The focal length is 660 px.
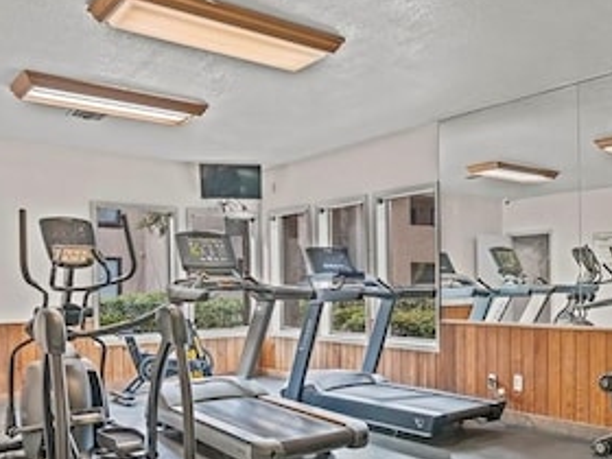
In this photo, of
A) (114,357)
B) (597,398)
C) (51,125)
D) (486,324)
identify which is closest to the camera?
(597,398)

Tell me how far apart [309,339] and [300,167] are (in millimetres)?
3289

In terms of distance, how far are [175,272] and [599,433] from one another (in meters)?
5.69

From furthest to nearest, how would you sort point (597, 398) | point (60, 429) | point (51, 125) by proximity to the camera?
point (51, 125) > point (597, 398) > point (60, 429)

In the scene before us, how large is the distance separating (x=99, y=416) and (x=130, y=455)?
35 centimetres

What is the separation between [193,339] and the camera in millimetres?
6879

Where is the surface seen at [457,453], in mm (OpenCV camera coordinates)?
(1104, 1622, 4579)

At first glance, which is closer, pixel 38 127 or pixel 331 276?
pixel 331 276

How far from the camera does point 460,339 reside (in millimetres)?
5967

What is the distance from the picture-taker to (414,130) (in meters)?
6.63

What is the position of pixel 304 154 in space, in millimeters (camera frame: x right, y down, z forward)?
(33, -874, 8051)

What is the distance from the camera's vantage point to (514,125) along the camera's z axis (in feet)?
18.2

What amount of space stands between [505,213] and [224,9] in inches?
123

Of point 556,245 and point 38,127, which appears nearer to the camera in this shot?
point 556,245

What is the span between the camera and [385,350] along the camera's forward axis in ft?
22.4

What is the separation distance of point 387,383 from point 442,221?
63.3 inches

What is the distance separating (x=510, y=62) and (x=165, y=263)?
18.1ft

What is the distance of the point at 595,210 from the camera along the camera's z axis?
4932 millimetres

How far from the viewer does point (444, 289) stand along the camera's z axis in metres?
6.11

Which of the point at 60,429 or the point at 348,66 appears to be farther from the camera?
the point at 348,66

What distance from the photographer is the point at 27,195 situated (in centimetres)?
768

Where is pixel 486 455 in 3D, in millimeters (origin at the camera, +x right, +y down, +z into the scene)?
(1287, 1612, 4478)

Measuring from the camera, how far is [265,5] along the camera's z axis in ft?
12.4
